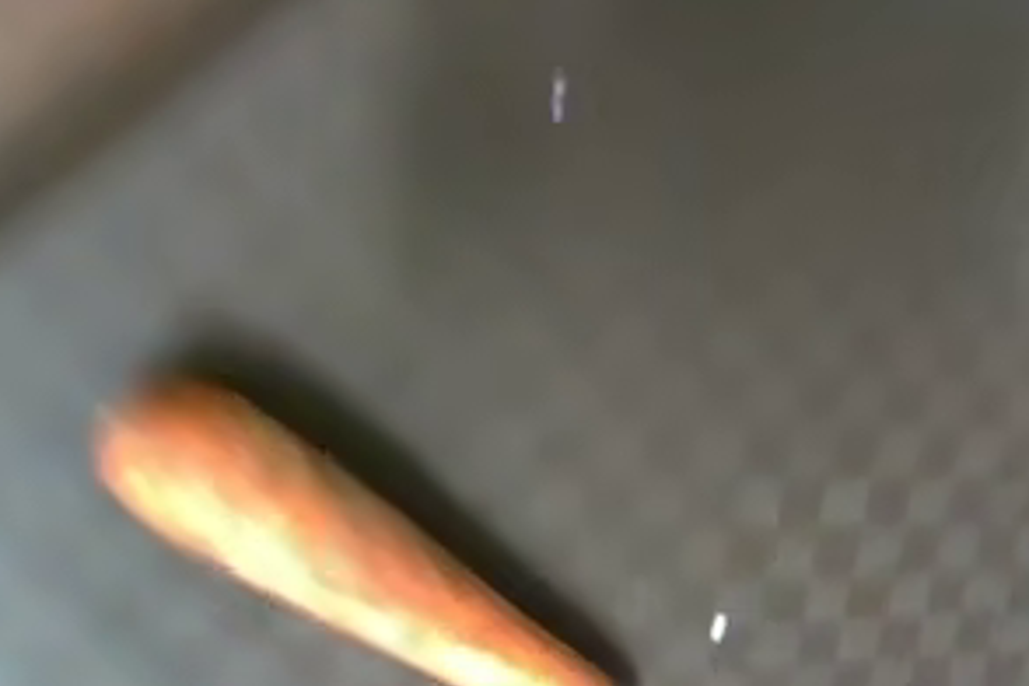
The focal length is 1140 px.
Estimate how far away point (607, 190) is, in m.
0.237
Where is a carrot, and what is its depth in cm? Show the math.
Pixel: (211, 470)
Edge pixels: (333, 626), (405, 518)
Apparent size = √((405 − 333)² + (626 − 518)²) = 130 px
Physical size ≈ 2.5 cm
Distance from the camera = focal length × physical size / apparent size = 1140 × 2.5 / 130 = 21.9 cm
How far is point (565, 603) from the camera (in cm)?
25.7
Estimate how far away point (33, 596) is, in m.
0.217
